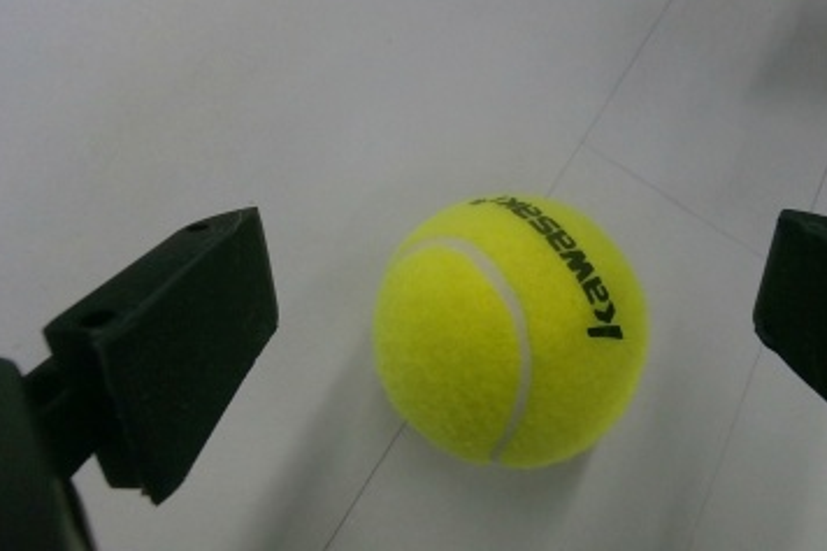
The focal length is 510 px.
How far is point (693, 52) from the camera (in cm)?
22.1
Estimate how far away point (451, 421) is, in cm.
10.2
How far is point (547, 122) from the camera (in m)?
0.192
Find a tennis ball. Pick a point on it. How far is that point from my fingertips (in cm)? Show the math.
Where the fingertips would meet: pixel (505, 250), depth ≈ 10.8 cm
Tennis ball: pixel (512, 312), depth ≈ 9.6 cm
Ahead = object depth - fingertip depth = 9.6 - 10.8 = -1.2 cm
Right of the fingertips ≈ 0.1 cm
Down from the fingertips ≈ 1.2 cm
Distance = sqrt(ahead^2 + right^2 + down^2) = sqrt((-1.2)^2 + 0.1^2 + 1.2^2) = 1.7 cm
